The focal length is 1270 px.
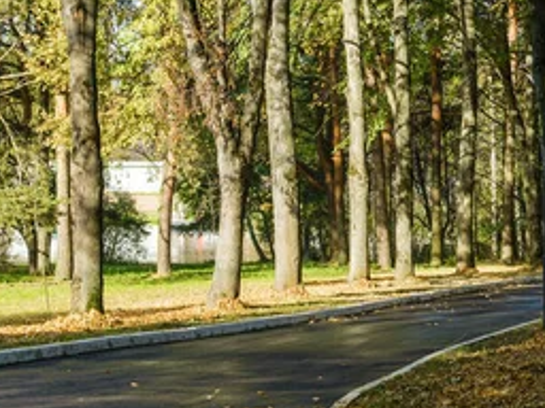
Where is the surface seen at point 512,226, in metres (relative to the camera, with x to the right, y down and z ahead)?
(8.50, 0.79, 44.62)

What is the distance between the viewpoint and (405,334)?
1926 centimetres

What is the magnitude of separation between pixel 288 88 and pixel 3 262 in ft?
131

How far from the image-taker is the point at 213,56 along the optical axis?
82.1ft

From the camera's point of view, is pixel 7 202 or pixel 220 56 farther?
pixel 7 202

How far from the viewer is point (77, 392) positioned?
13.4 m

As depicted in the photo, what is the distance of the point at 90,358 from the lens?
17147mm

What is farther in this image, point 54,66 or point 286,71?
point 54,66

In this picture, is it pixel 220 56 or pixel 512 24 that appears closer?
pixel 220 56

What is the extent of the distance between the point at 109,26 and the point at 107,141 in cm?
382

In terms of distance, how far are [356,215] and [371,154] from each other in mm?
19651

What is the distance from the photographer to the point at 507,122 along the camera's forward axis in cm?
4521

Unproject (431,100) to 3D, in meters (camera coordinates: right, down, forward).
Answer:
(6.16, -4.01, 49.19)

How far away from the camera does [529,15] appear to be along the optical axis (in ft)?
45.7

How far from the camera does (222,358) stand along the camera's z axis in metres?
16.7

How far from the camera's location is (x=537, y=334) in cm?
1720

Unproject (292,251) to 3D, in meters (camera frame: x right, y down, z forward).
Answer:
(0.45, 1.05, 27.82)

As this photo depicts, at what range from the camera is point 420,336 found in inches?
739

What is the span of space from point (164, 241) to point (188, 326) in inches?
944

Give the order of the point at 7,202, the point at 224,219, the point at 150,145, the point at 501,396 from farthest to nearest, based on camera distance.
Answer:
the point at 150,145
the point at 7,202
the point at 224,219
the point at 501,396

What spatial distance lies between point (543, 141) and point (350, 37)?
66.9 feet

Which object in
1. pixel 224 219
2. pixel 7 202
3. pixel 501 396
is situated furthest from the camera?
pixel 7 202

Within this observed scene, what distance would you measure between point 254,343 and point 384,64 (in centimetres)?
2776
